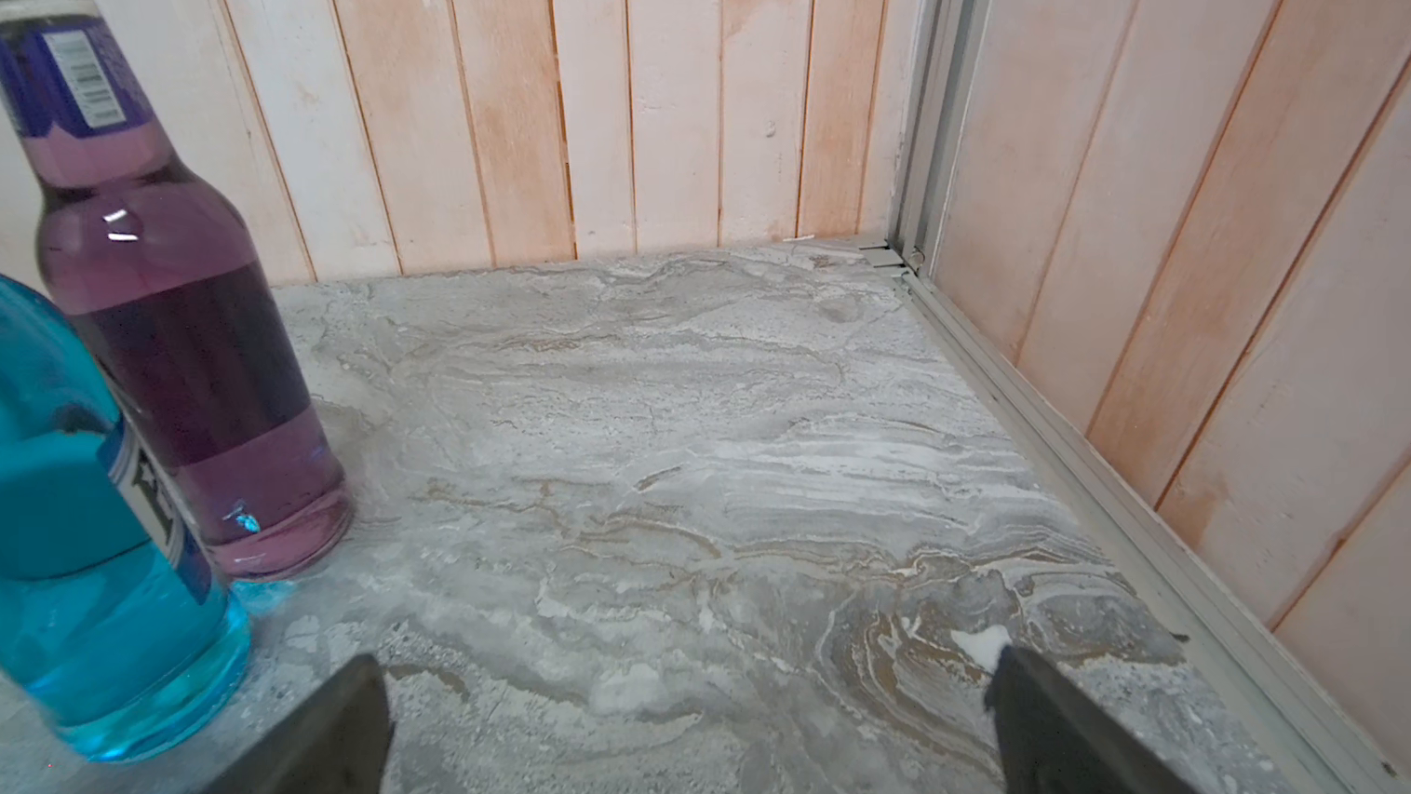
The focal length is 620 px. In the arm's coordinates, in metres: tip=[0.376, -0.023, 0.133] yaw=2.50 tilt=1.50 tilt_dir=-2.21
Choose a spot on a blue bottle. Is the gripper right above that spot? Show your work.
Blue bottle: pixel (4, 493)
Spot straight below the gripper: below the image
Offset right in the image ≈ -0.169 m
Offset up in the image ≈ 0.054 m
Image right, in the arm's axes = (cos(yaw), sin(yaw)) = (cos(2.50), sin(2.50)) = (-0.801, 0.598)
Image up, in the arm's axes = (-sin(yaw), cos(yaw)) = (-0.598, -0.801)
Move = offset right * image right + offset up * image up = -0.169 * (-0.801, 0.598) + 0.054 * (-0.598, -0.801) = (0.103, -0.144) m
New position = tip + move = (0.376, -0.023) + (0.103, -0.144) = (0.479, -0.167) m
Distance to move = sqrt(0.103^2 + (-0.144)^2) = 0.177 m
Lined up (within 0.02 m)? 0.177 >= 0.02, so no
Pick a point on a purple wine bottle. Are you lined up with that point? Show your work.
Purple wine bottle: pixel (147, 249)
Spot straight below the gripper: below the image
Offset right in the image ≈ -0.165 m
Offset up in the image ≈ 0.114 m
Image right, in the arm's axes = (cos(yaw), sin(yaw)) = (cos(2.50), sin(2.50)) = (-0.801, 0.598)
Image up, in the arm's axes = (-sin(yaw), cos(yaw)) = (-0.598, -0.801)
Move = offset right * image right + offset up * image up = -0.165 * (-0.801, 0.598) + 0.114 * (-0.598, -0.801) = (0.064, -0.190) m
New position = tip + move = (0.376, -0.023) + (0.064, -0.190) = (0.440, -0.213) m
Distance to move = sqrt(0.064^2 + (-0.190)^2) = 0.200 m
Lined up (within 0.02 m)? 0.200 >= 0.02, so no
